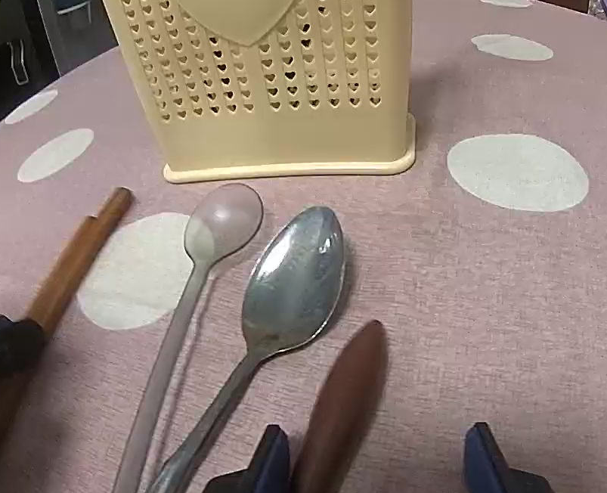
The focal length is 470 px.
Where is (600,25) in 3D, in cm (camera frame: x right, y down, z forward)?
(31.6, -26.7, 40.5)

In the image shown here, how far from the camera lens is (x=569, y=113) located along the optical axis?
0.816 ft

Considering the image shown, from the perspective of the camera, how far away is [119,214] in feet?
0.757

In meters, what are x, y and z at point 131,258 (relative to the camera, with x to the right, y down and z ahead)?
(-0.079, 0.003, 0.205)

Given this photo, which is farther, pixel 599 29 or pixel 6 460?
pixel 599 29

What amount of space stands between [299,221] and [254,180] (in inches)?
2.99

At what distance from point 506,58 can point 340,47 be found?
208mm

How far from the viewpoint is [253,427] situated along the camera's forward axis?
0.133m

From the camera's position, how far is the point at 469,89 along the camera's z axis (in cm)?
28.1

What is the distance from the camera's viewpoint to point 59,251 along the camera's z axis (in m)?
0.223

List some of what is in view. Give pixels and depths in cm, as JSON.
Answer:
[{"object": "holder", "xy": [255, 32], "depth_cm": 18.1}, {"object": "metal spoon", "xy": [293, 282], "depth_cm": 15.1}, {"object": "translucent plastic spoon", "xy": [218, 229], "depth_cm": 18.7}, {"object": "chopsticks", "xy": [66, 282], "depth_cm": 19.5}, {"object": "brown-handled utensil", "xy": [345, 403], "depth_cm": 12.5}]

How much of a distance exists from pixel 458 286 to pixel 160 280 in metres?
0.120

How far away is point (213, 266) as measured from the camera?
7.10 inches

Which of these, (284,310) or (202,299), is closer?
(284,310)

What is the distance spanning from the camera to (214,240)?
0.185 meters

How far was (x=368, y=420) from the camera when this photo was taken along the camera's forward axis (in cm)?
12.7

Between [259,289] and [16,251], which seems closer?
[259,289]

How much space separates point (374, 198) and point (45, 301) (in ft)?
0.512
